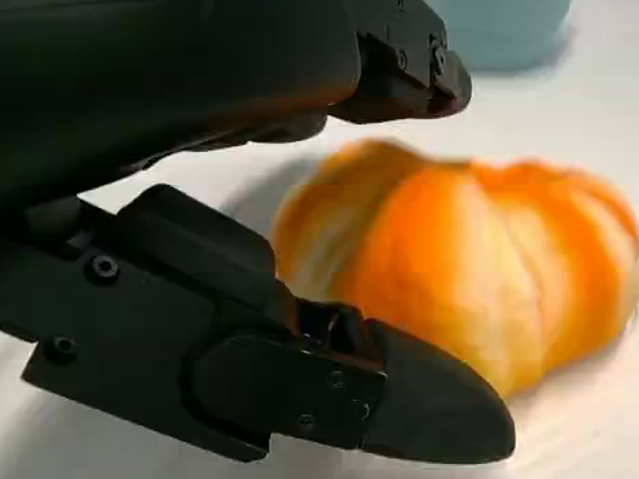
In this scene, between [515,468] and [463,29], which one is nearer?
[515,468]

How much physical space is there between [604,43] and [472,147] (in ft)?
0.43

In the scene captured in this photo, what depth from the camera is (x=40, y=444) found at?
0.16 meters

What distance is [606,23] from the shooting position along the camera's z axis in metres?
0.31

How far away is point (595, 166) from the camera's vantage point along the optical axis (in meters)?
0.21

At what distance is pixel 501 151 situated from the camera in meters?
0.23

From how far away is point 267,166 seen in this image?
0.25m

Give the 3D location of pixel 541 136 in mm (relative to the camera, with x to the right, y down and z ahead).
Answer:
(100, -47, 234)

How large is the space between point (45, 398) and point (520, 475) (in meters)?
0.14

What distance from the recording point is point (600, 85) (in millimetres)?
259

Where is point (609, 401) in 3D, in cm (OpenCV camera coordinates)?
(7.9, 4.4, 14.0)

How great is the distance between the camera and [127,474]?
149 mm

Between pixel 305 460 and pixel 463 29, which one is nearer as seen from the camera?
pixel 305 460

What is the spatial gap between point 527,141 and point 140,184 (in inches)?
6.87

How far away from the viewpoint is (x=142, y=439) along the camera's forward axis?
156mm

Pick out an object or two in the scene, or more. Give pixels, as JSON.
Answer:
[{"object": "loaf", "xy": [471, 263]}]

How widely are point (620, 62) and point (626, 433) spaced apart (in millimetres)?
218
